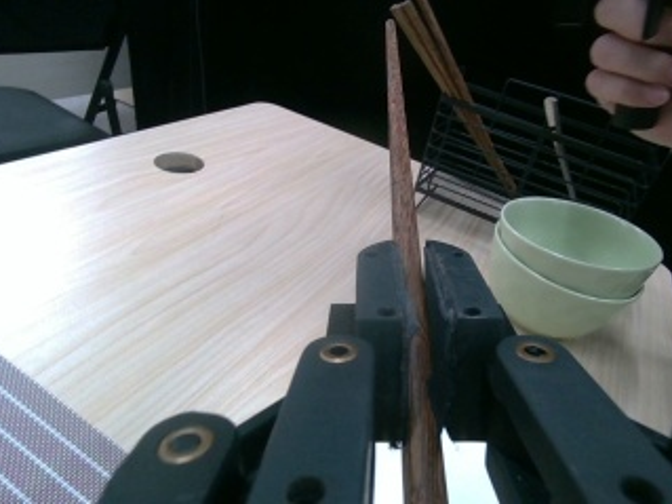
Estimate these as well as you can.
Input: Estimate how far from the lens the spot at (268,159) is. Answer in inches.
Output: 21.3
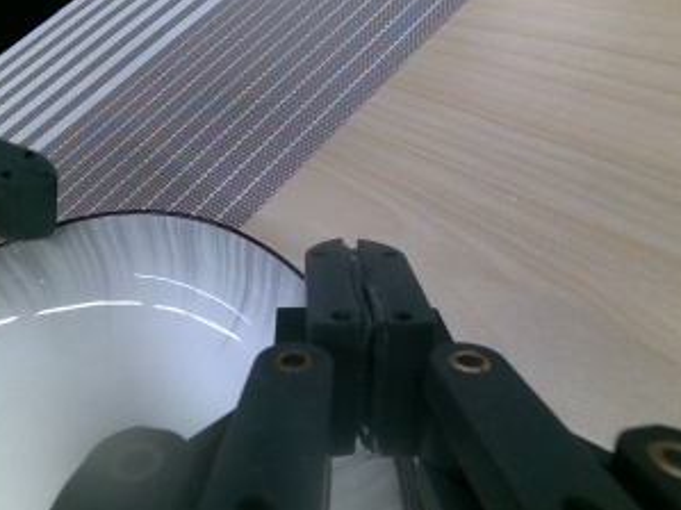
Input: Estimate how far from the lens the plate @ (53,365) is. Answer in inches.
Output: 6.6
